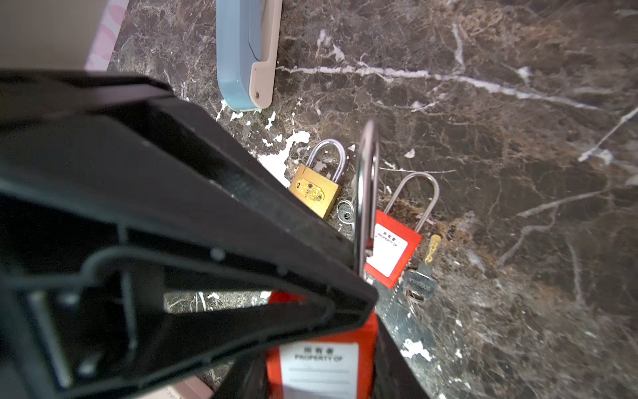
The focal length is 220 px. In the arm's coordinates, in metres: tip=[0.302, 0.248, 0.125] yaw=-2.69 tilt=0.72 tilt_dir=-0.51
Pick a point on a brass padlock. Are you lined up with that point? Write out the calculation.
Brass padlock: at (313, 187)
Going straight down, the gripper lands at: (315, 328)
Offset right in the image ≈ -0.048 m
Offset up in the image ≈ 0.072 m
Image right, in the arm's axes = (cos(yaw), sin(yaw)) = (cos(-2.69), sin(-2.69)) = (-0.900, -0.436)
Image up, in the arm's axes = (-sin(yaw), cos(yaw)) = (0.436, -0.900)
Move = offset right · image right + offset up · image up = -0.048 · (-0.900, -0.436) + 0.072 · (0.436, -0.900) = (0.075, -0.044) m
Goal = tip + move = (0.302, 0.248) + (0.075, -0.044) = (0.377, 0.204) m
Length of the move = √(0.075² + (-0.044)²) = 0.087 m
Lined up (within 0.02 m)? 0.087 ≥ 0.02, so no
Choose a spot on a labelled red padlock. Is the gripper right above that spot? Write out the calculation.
Labelled red padlock: at (397, 240)
Going straight down, the gripper lands at: (315, 328)
Offset right in the image ≈ 0.024 m
Offset up in the image ≈ 0.028 m
Image right, in the arm's axes = (cos(yaw), sin(yaw)) = (cos(-2.69), sin(-2.69)) = (-0.900, -0.436)
Image up, in the arm's axes = (-sin(yaw), cos(yaw)) = (0.436, -0.900)
Move = offset right · image right + offset up · image up = 0.024 · (-0.900, -0.436) + 0.028 · (0.436, -0.900) = (-0.009, -0.036) m
Goal = tip + move = (0.302, 0.248) + (-0.009, -0.036) = (0.293, 0.212) m
Length of the move = √((-0.009)² + (-0.036)²) = 0.037 m
Lined up (within 0.02 m)? 0.037 ≥ 0.02, so no
